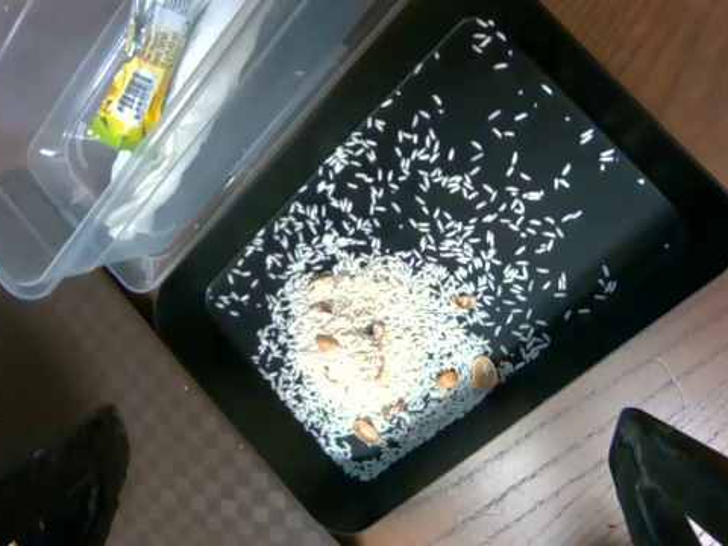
Query: Is the spot at (601,511) less than 50 cm from the camera? Yes or no?
Result: Yes
Query: quick check: the spot at (360,422) or the spot at (84,514) closer to cam?
Result: spot at (84,514)
Query: What's the distance to the spot at (64,147) from the camera position? Use centimeters. No need to be exact.
Result: 31
Query: I want to know how far the spot at (467,61) is from the camera. Use centimeters. No need to be exact.
Result: 26
